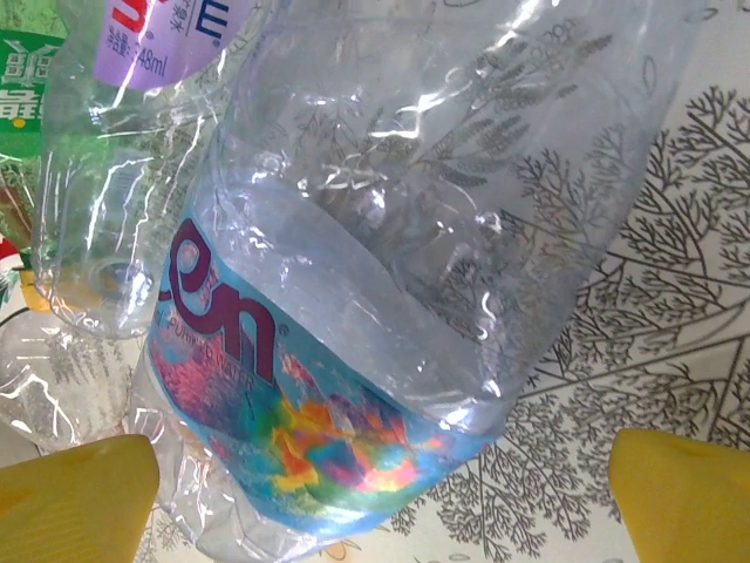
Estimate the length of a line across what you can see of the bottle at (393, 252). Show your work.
Actual size ~ 9.1 cm
Opposite edges: (199, 171), (563, 324)
Size in the image = sqrt((563 - 199)**2 + (324 - 171)**2) = 395 px
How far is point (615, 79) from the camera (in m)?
0.091
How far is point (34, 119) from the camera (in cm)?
14.7
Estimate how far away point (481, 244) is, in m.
0.115
